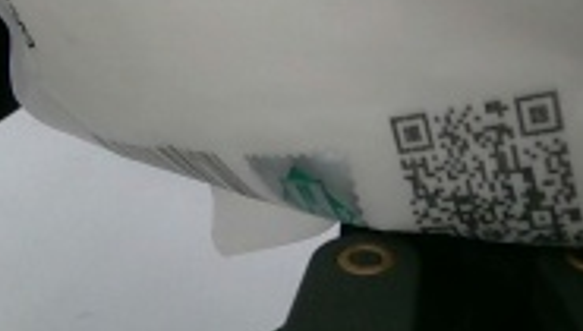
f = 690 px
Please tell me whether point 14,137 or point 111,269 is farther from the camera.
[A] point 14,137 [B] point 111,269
[A]
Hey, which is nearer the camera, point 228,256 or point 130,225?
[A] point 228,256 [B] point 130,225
[A]
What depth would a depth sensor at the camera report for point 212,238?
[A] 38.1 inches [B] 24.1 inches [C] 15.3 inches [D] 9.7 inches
[D]
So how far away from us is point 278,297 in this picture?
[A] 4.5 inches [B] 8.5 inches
[B]
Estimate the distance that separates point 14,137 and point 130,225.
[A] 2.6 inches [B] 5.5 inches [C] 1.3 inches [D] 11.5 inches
[B]
